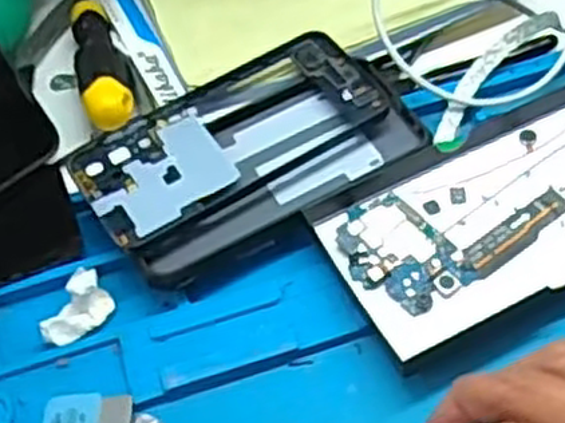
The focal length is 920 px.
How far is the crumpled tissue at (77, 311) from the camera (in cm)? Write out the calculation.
Edges: (101, 285), (44, 342)
Physical size ≈ 3.9 cm
Apparent size = √((101 - 44)² + (342 - 285)²) = 81 px
Distance from the camera = focal length · physical size / apparent size = 920 · 3.9 / 81 = 44.3 cm
